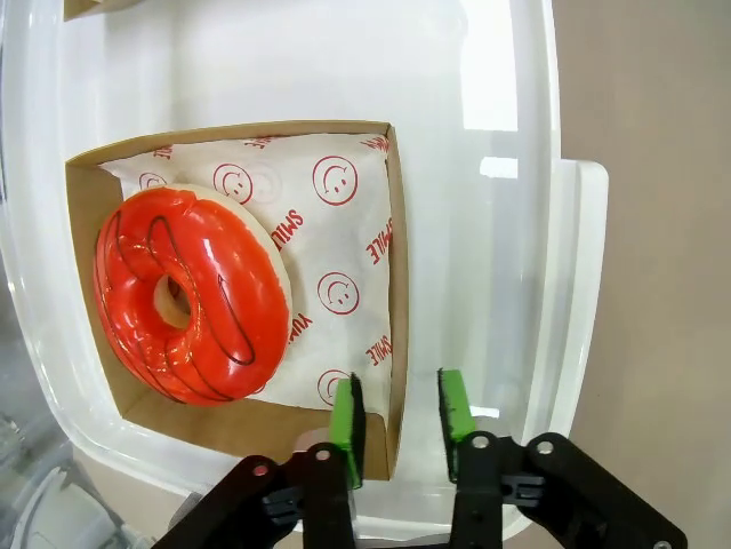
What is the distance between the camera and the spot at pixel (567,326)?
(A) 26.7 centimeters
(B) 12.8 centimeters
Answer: B
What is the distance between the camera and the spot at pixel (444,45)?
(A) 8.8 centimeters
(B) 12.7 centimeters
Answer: B
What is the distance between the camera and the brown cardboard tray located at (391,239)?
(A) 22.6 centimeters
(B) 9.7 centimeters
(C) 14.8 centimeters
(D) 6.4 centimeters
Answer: C
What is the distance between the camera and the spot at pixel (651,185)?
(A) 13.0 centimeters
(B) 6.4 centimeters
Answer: A
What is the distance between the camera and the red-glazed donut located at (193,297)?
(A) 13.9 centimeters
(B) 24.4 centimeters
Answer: A
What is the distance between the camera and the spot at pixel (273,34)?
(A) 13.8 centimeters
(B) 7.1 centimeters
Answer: A
